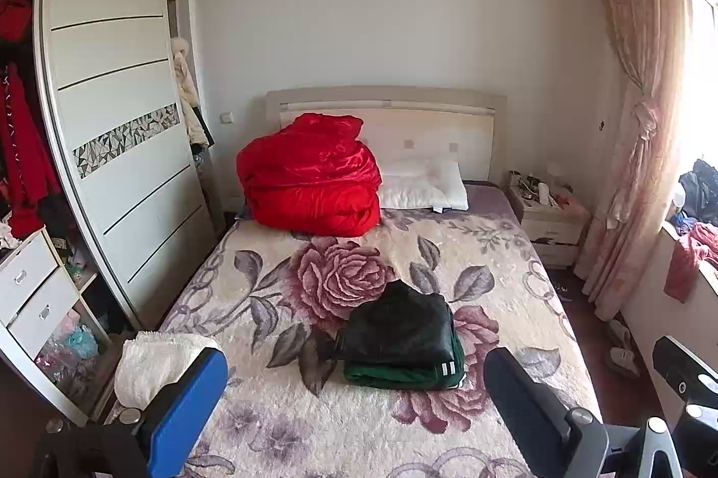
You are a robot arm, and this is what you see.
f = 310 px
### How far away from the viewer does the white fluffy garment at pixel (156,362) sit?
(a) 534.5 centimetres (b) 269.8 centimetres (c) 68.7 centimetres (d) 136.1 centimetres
(c) 68.7 centimetres

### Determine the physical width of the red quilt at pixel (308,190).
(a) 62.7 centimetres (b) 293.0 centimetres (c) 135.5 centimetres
(a) 62.7 centimetres

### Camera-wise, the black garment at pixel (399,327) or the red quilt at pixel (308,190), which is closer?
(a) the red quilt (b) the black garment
(b) the black garment

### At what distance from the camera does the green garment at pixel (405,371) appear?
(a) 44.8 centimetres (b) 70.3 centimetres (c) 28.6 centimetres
(b) 70.3 centimetres

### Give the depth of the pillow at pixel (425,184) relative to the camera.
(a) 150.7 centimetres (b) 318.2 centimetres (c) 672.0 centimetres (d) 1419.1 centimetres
(a) 150.7 centimetres

